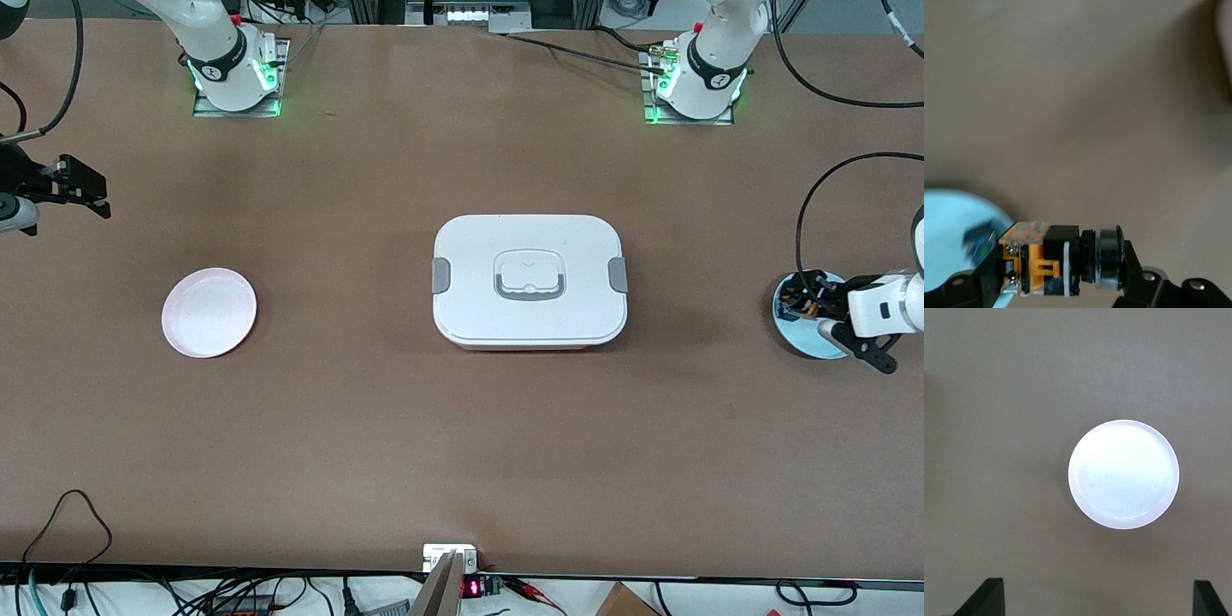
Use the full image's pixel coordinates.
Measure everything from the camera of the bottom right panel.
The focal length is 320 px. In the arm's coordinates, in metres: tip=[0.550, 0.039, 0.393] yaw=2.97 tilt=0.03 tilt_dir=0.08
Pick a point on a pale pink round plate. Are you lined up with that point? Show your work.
Pale pink round plate: at (1122, 473)
Going straight down, the gripper lands at: (1120, 477)
Error right in the picture ≈ 0.004 m
Error up in the picture ≈ 0.007 m
Picture right, in the arm's axes = (cos(yaw), sin(yaw)) = (cos(2.97), sin(2.97)) = (-0.985, 0.171)
Picture up, in the arm's axes = (-sin(yaw), cos(yaw)) = (-0.171, -0.985)
Move = error right × picture right + error up × picture up = 0.004 × (-0.985, 0.171) + 0.007 × (-0.171, -0.985) = (-0.005, -0.006) m
New position = tip + move = (0.550, 0.039) + (-0.005, -0.006) = (0.545, 0.033) m
Length of the move = √((-0.005)² + (-0.006)²) = 0.008 m
Lined up (within 0.02 m)? 0.008 < 0.02, so yes
